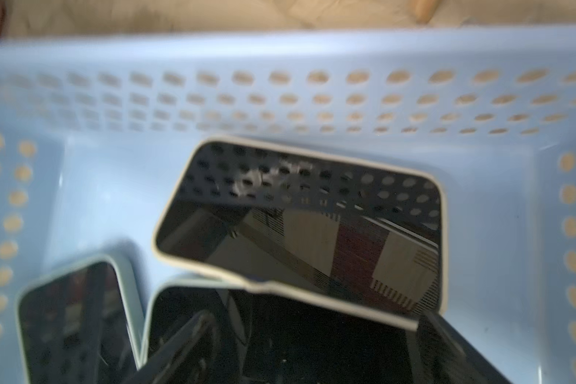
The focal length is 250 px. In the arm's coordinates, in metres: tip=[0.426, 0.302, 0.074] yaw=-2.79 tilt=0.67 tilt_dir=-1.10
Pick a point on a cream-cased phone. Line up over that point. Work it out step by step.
Cream-cased phone: at (305, 224)
Going straight down, the gripper lands at: (324, 310)
Gap right in the picture ~ -0.011 m
Gap up in the picture ~ 0.039 m
Picture right, in the arm's axes = (cos(yaw), sin(yaw)) = (cos(-2.79), sin(-2.79)) = (-0.939, -0.344)
Picture up, in the arm's axes = (-sin(yaw), cos(yaw)) = (0.344, -0.939)
Move = gap right * picture right + gap up * picture up = -0.011 * (-0.939, -0.344) + 0.039 * (0.344, -0.939) = (0.024, -0.033) m
Goal = tip + move = (0.426, 0.302) + (0.024, -0.033) = (0.450, 0.269) m
Distance to move = sqrt(0.024**2 + (-0.033)**2) = 0.041 m
Lined up before the move (within 0.02 m)? 0.041 >= 0.02, so no
